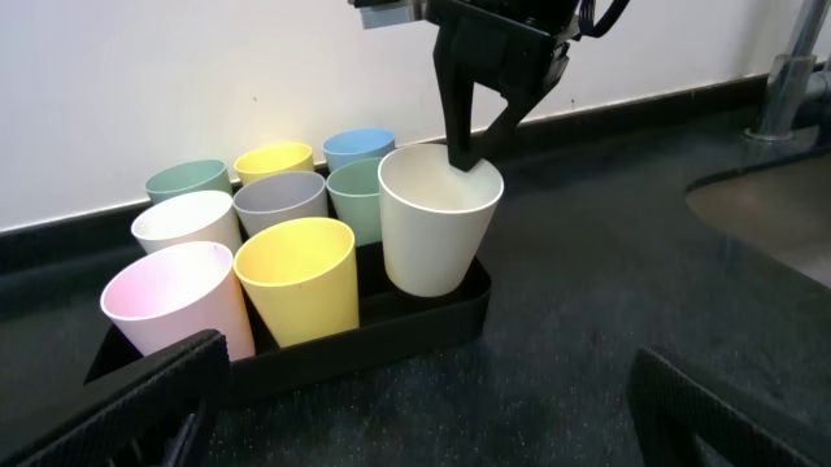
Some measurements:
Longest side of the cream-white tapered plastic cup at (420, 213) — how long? Judging from the image, the cream-white tapered plastic cup at (420, 213) is about 0.090m long.
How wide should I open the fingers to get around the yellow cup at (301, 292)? The real-world width of the yellow cup at (301, 292) is close to 0.063m.
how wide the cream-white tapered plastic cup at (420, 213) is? The real-world width of the cream-white tapered plastic cup at (420, 213) is close to 0.064m.
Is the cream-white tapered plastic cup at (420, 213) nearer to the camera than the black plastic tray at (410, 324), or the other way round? In the depth comparison of the black plastic tray at (410, 324) and the cream-white tapered plastic cup at (420, 213), the closer one is the cream-white tapered plastic cup.
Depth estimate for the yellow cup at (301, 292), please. From the viewpoint of this photo, the yellow cup at (301, 292) is 0.236m away.
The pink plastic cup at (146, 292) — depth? The pink plastic cup at (146, 292) lies at roughly 0.268m from the camera.
